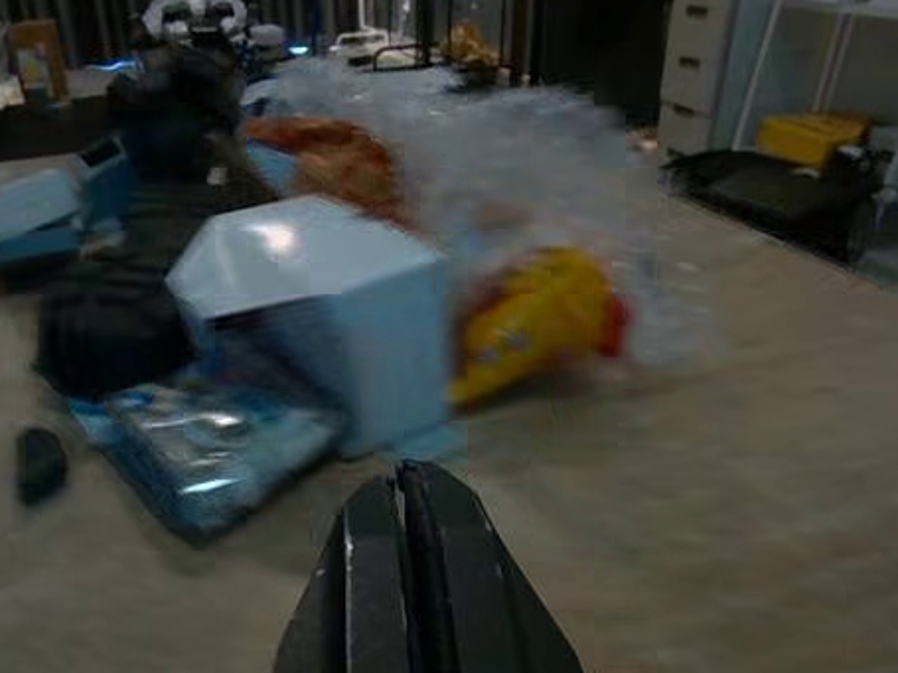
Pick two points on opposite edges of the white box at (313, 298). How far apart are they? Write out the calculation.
Real span ≈ 11.1 cm
Edges: (206, 225), (446, 389)
Span in the image = √((446 − 206)² + (389 − 225)²) = 291 px
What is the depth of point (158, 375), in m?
0.314
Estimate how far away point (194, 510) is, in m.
0.251
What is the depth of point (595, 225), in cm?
31.1
